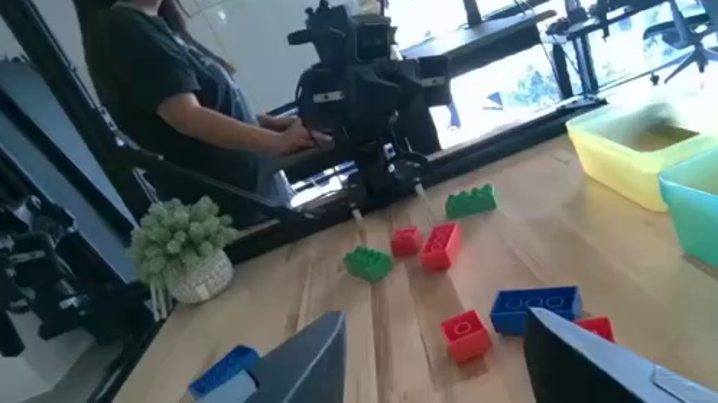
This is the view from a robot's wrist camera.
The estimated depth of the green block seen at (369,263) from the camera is 54.8 cm.
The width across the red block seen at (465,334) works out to 3.2 cm.
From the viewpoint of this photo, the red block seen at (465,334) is 36.9 cm away.
